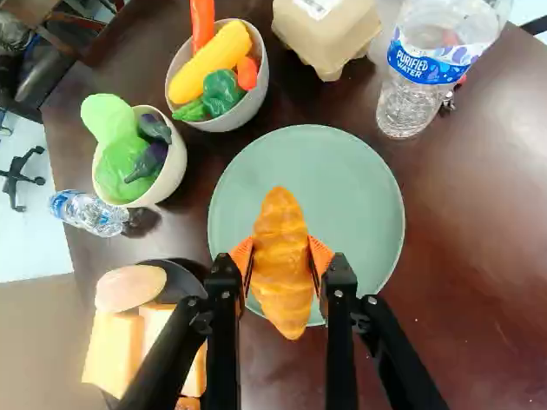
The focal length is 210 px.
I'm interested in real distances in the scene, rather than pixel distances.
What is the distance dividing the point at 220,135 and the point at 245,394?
0.379m

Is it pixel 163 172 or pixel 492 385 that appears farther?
pixel 163 172

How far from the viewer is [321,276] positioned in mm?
140

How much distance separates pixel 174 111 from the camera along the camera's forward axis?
29.9cm

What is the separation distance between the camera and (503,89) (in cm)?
22.4

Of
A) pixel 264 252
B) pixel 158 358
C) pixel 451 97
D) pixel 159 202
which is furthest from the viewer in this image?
pixel 159 202

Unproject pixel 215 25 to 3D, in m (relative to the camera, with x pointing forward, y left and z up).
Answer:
(0.319, 0.086, 0.269)

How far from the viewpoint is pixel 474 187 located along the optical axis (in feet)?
0.709

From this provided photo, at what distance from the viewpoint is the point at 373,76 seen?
0.926 ft

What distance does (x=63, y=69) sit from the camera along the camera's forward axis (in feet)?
5.108

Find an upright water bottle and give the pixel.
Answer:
(411, 92)

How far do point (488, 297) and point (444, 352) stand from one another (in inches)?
2.79

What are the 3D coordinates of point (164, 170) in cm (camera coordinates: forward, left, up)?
(29.9, 15.3, 4.9)

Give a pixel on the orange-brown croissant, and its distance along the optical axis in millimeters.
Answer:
(281, 283), 167 millimeters

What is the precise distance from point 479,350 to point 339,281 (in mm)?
201

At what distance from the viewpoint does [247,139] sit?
13.20 inches

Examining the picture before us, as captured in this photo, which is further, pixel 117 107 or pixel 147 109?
pixel 147 109

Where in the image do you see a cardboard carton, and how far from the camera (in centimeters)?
(329, 35), 24.7 centimeters

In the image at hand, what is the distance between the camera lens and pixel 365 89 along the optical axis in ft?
0.930

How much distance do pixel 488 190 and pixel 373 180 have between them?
116mm

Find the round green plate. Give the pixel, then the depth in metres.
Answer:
(342, 181), 0.263 metres
